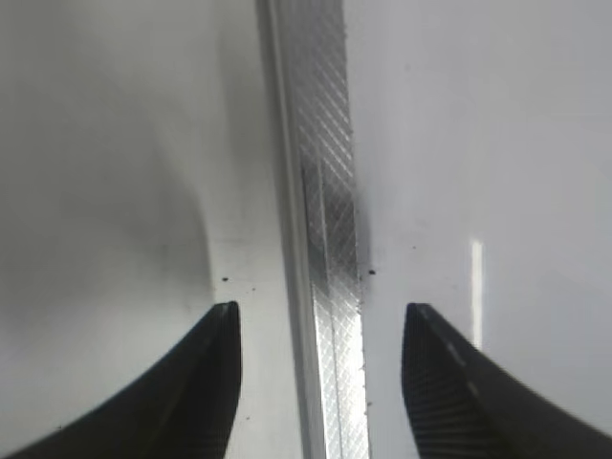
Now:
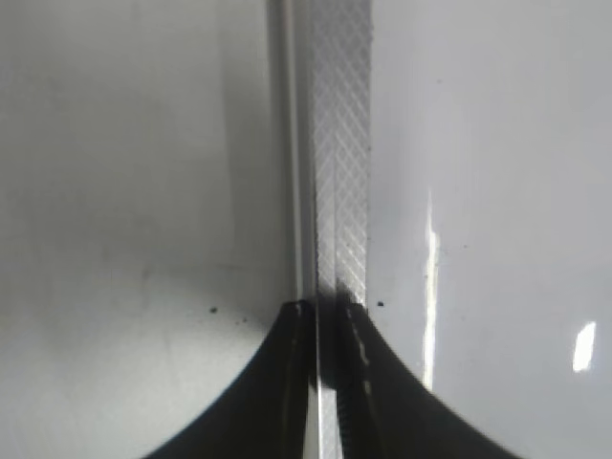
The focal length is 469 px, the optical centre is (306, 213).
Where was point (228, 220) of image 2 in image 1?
[232, 198]
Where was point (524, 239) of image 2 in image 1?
[507, 213]
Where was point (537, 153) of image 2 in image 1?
[512, 133]
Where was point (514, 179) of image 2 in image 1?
[492, 157]
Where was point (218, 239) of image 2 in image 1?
[225, 215]
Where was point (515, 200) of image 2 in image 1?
[495, 177]
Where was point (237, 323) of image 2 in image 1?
[245, 290]
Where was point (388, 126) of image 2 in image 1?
[370, 113]
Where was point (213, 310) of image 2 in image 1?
[224, 278]
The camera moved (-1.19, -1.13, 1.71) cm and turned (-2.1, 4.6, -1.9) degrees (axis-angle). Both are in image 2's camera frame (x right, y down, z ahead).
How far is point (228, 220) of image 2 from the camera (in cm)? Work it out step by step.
In image 1: (232, 198)
Lens distortion: small
Without the rotation = (232, 198) rotated by (2.1, -4.6, 1.9) degrees = (193, 177)
Parallax in y = 177 − 220 = -43 px
Pixels from centre = 177 − 213 = -36 px
Depth = (focal length × move down − pixels from centre × move ahead) / parallax = (469 × (-1.13) − (-36) × 1.71) / (-43) = (-529.97 − (-61.56)) / (-43) = -468.41 / (-43) = 10.9 cm
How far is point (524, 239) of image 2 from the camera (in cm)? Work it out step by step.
In image 1: (507, 213)
Lens distortion: small
Without the rotation = (507, 213) rotated by (2.1, -4.6, 1.9) degrees = (464, 202)
Parallax in x = 464 − 524 = -60 px
Pixels from centre = 464 − 306 = 158 px
Depth = (focal length × move right − pixels from centre × move ahead) / parallax = (469 × (-1.19) − 158 × 1.71) / (-60) = (-558.11 − 270.18) / (-60) = -828.29 / (-60) = 13.8 cm
